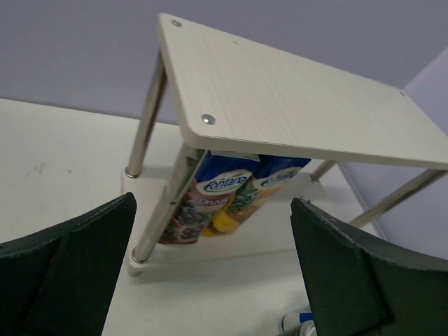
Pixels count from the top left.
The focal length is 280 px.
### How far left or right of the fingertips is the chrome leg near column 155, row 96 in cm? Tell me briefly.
It comes to 9.1 cm left.

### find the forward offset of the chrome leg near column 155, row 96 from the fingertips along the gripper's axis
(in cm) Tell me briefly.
23.7 cm in the pointing direction.

